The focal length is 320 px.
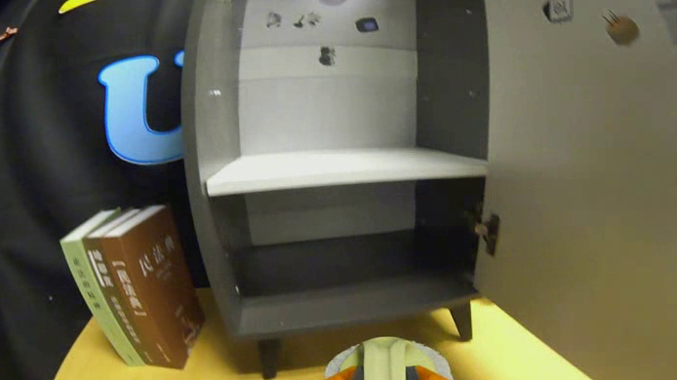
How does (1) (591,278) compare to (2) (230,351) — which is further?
(2) (230,351)

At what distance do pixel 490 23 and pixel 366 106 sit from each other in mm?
322

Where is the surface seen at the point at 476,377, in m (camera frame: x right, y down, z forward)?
(0.192, 0.308, 0.341)

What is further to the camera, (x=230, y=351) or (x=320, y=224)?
(x=320, y=224)

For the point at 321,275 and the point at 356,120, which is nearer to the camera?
the point at 321,275

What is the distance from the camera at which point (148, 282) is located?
393mm

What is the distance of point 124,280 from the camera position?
1.162 feet

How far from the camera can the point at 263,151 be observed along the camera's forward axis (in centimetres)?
58.5

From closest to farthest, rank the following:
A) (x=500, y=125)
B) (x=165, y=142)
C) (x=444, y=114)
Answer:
1. (x=500, y=125)
2. (x=444, y=114)
3. (x=165, y=142)

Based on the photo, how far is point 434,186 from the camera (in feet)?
1.813

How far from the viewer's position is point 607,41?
0.164 meters

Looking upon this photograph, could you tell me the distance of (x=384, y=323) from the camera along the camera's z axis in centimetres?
49.8

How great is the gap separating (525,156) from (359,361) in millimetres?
292

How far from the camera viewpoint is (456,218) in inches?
18.71

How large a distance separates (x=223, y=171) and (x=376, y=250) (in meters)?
0.309

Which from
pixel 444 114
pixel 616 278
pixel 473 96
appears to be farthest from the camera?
pixel 444 114

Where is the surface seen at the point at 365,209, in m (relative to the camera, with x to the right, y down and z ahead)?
(0.054, 0.046, 0.626)

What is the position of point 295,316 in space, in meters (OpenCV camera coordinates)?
(-0.059, 0.178, 0.362)

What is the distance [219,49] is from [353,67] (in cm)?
29.4

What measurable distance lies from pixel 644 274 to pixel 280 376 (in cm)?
48.3

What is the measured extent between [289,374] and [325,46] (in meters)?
0.665

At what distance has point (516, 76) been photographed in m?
0.294

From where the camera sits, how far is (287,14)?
21.33 inches
